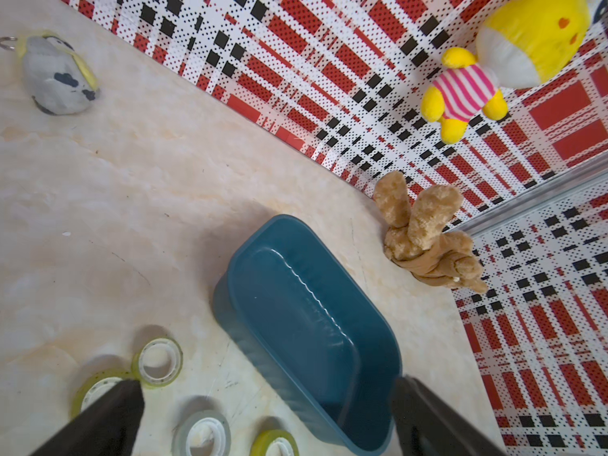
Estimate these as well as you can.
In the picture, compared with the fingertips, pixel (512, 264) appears higher.
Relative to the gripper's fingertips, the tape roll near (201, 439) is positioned 5.7 centimeters left, 17.5 centimeters down and 8.1 centimeters forward.
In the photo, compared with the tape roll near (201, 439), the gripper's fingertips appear higher.
